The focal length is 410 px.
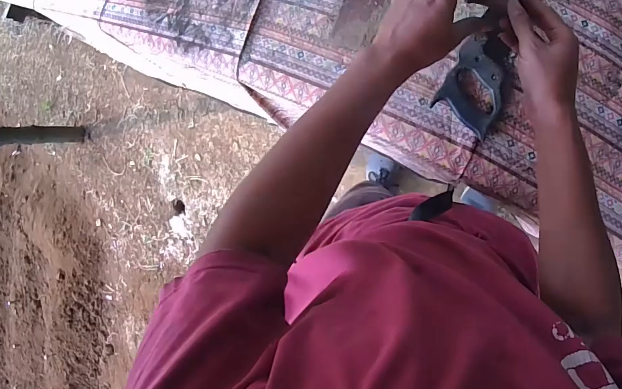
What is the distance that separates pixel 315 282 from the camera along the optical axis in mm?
444

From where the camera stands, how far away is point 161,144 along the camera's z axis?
172.2 cm

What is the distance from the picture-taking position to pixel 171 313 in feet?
0.951

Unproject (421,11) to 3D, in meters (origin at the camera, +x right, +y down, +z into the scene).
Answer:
(0.102, -0.183, 0.369)

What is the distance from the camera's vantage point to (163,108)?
1.699 metres

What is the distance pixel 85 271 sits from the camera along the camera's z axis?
195.4cm

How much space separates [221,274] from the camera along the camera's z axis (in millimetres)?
307

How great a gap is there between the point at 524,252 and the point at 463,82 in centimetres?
29.3

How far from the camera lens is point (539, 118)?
365mm

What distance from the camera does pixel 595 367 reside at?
0.754 ft

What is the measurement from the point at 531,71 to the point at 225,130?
53.74 inches

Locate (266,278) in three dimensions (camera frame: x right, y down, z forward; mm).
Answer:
(-35, 63, 313)

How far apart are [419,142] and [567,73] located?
0.319 m

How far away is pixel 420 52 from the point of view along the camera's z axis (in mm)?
375

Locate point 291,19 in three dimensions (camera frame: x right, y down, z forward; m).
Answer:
(-0.044, -0.318, 0.708)
